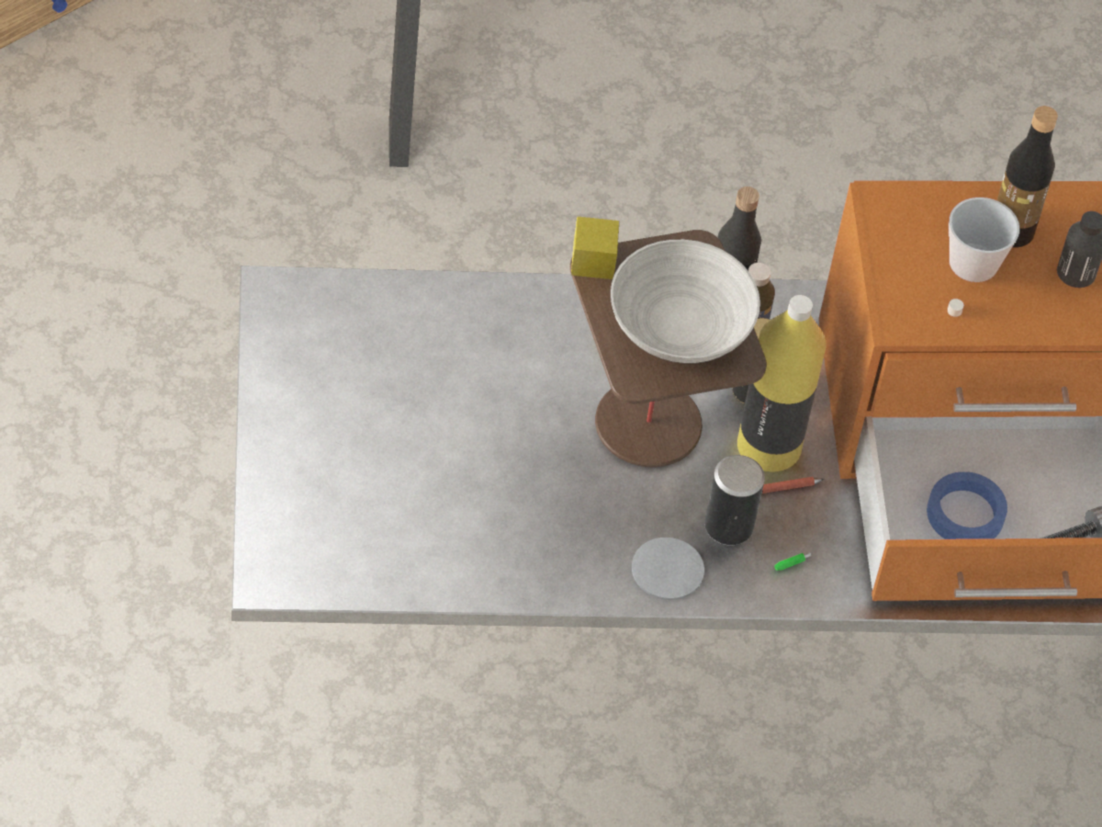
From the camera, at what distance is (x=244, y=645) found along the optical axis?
5.60 meters

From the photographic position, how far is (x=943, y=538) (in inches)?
185.91

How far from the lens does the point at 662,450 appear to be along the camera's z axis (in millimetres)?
4779

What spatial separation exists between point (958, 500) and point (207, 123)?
77.09 inches

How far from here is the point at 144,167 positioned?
6151 mm

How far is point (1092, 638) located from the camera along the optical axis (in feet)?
18.81

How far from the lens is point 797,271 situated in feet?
20.12

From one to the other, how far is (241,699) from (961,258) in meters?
1.53

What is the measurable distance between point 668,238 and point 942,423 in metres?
0.47

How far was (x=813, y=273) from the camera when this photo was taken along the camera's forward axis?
6132 millimetres

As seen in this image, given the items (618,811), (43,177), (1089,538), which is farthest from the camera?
(43,177)

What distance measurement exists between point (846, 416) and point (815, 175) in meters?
1.58

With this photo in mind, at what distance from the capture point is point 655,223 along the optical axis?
6169 millimetres

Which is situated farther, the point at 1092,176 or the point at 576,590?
the point at 1092,176

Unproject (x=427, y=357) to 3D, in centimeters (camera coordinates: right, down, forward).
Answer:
(-16.8, -7.6, 484.8)

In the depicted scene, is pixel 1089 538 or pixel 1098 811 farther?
pixel 1098 811

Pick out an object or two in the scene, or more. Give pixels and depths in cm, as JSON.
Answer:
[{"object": "coaster", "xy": [668, 568], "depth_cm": 467.2}, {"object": "cap", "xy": [955, 308], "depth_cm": 457.7}]

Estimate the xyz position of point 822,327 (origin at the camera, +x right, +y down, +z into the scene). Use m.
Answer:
(0.375, -0.119, 4.914)
